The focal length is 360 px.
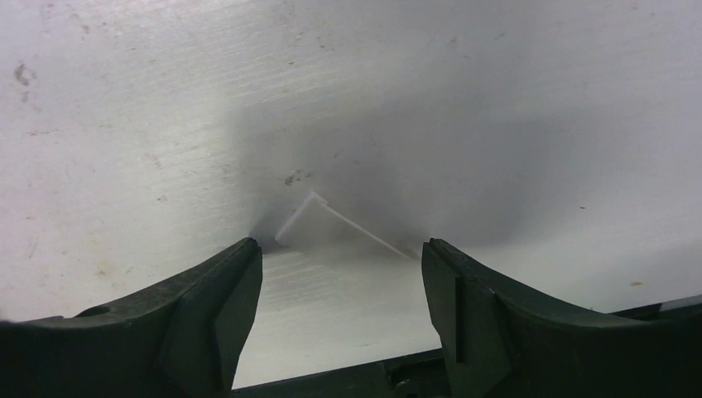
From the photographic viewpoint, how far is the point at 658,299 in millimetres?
178

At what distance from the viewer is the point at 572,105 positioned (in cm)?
12.5

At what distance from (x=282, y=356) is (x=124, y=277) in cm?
8.6

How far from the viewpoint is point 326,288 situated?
0.16 m

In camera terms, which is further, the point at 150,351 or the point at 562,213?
the point at 562,213

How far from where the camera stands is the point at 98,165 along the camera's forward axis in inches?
5.06

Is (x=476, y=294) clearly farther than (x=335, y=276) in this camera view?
No

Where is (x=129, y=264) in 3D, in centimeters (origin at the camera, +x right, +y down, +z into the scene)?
(-9.3, 2.8, 15.2)

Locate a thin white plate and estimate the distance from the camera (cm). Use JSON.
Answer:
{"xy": [339, 237], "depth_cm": 15.0}

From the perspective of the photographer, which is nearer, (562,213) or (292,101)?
(292,101)

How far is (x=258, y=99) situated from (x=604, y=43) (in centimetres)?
11.4

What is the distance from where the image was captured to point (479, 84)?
120 millimetres

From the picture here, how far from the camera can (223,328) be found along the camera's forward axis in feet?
0.35

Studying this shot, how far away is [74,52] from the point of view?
0.359ft

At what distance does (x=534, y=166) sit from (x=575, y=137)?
0.02 meters

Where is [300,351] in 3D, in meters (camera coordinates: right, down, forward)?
(-0.025, 0.079, 0.186)

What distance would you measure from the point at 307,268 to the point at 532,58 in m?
0.12

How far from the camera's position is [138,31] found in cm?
10.7
